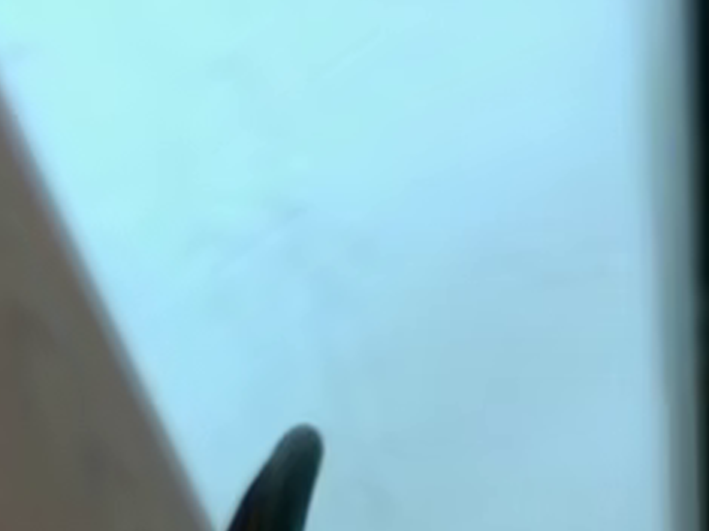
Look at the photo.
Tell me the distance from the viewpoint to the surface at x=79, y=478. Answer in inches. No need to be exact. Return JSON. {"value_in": 23}
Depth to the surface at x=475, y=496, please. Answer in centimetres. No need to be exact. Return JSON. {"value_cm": 76}
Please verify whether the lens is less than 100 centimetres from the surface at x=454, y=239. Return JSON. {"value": true}
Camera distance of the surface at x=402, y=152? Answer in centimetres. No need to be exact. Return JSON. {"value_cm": 59}
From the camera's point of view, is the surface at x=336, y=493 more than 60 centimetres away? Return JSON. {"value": true}
